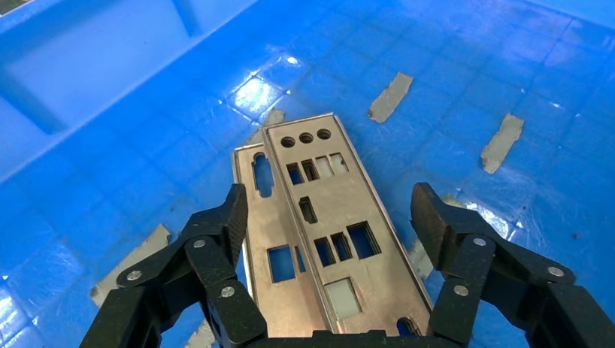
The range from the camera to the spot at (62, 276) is 0.157 m.
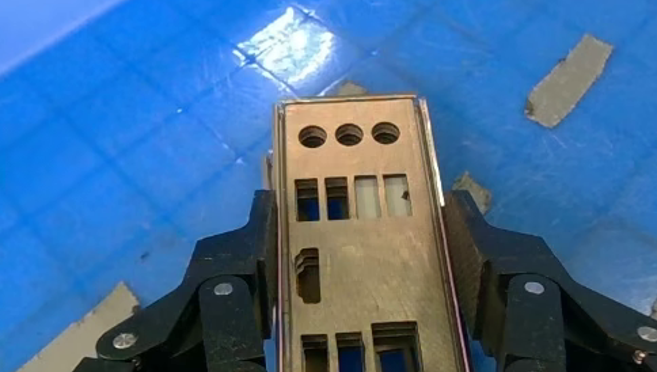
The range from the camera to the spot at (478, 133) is 0.184 m.
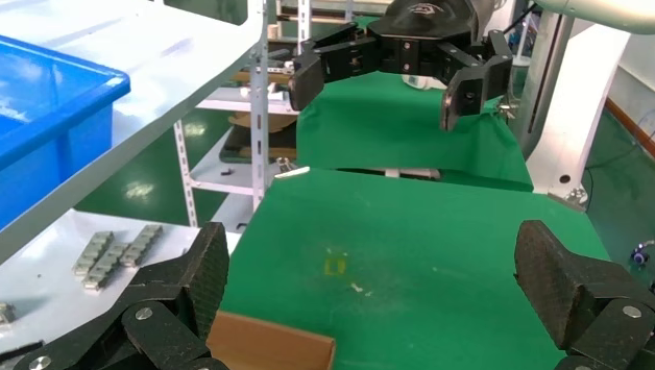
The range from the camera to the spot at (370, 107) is 1.386 m.
